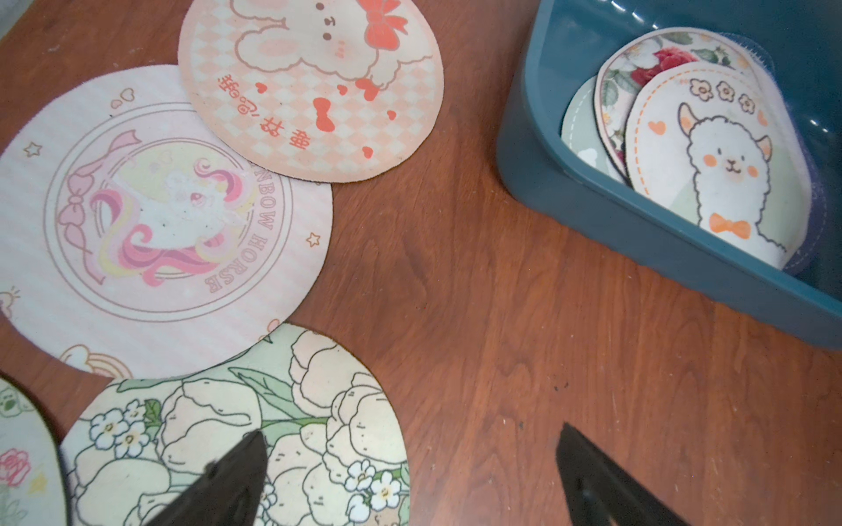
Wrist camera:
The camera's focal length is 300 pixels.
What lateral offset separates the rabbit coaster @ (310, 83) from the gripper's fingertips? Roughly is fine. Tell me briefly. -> About 0.07 m to the left, I think.
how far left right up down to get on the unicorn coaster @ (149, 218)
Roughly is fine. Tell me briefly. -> Approximately 0.15 m to the left and 0.04 m up.
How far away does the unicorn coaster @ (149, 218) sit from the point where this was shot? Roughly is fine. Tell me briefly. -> Around 0.17 m.
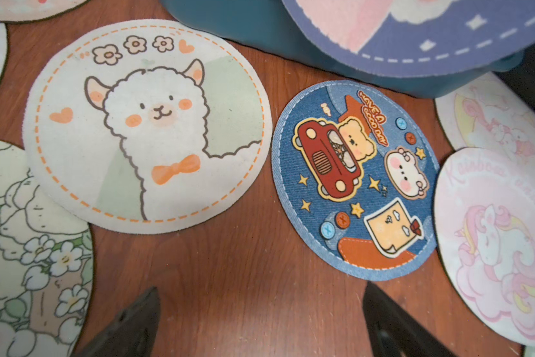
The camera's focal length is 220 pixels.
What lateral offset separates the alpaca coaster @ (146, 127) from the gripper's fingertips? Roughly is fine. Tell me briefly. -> About 0.09 m to the left, I think.
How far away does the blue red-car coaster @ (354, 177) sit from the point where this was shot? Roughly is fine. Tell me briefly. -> Around 0.20 m.
